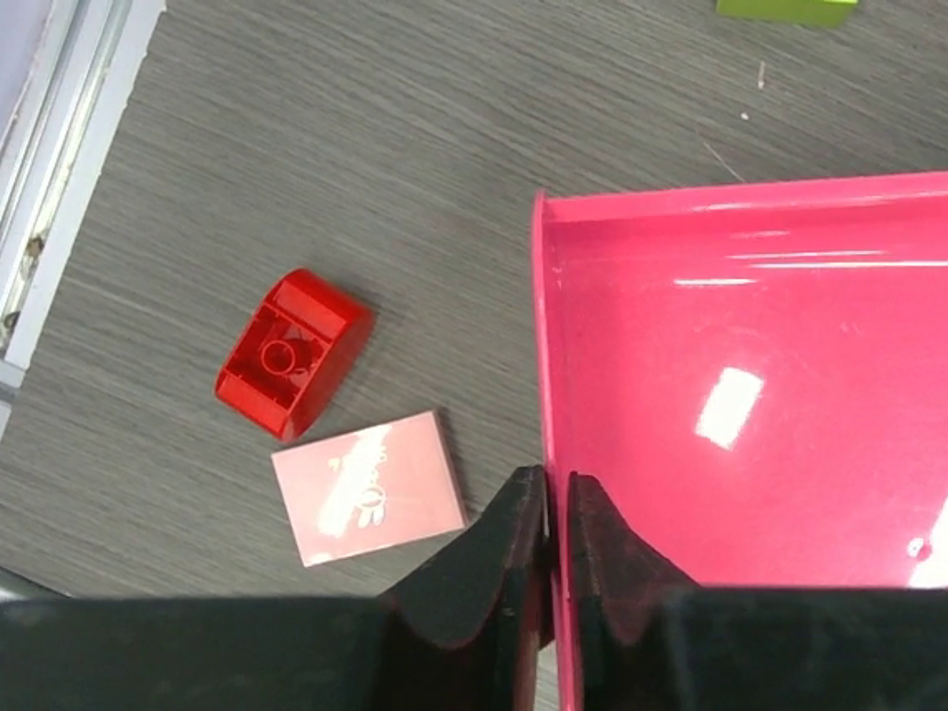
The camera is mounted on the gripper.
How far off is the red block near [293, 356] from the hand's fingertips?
The fingertips are 0.161 m from the red block near [293, 356].
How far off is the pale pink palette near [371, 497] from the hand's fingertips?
The fingertips are 0.176 m from the pale pink palette near [371, 497].
